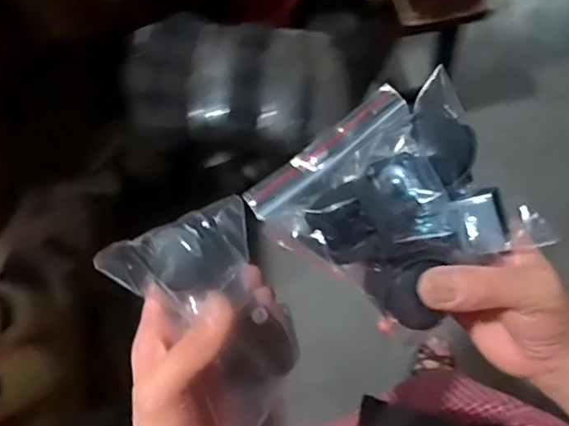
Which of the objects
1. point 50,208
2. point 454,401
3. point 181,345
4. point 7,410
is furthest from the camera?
point 50,208

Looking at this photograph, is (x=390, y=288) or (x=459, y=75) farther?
(x=459, y=75)

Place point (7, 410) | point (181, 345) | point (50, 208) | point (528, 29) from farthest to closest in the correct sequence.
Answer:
point (528, 29) > point (50, 208) > point (7, 410) > point (181, 345)

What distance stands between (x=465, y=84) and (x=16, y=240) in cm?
123.2

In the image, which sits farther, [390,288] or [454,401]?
[454,401]

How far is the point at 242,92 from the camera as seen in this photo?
0.834 metres

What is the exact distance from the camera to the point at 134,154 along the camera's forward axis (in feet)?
3.831

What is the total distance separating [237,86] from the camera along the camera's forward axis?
83.6cm

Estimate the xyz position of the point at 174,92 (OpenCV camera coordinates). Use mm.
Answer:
(-176, -192, 854)

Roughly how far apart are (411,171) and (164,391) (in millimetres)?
175

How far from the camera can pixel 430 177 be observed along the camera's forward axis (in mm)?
294

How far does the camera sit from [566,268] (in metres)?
1.683

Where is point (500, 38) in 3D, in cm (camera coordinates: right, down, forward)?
(55.8, -45.2, 145.0)

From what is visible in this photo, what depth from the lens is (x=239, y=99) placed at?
0.832 m

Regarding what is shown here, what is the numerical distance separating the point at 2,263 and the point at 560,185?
4.842ft

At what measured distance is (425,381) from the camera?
2.694 ft

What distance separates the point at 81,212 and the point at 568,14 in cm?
126.7

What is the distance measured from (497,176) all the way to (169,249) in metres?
1.530

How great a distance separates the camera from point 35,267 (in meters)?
0.985

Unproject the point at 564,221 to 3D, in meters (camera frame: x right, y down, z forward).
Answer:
(0.823, 0.024, 1.662)

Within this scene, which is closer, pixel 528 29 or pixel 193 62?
pixel 193 62

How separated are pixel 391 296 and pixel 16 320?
32.75 inches

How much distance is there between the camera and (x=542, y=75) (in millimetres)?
1480
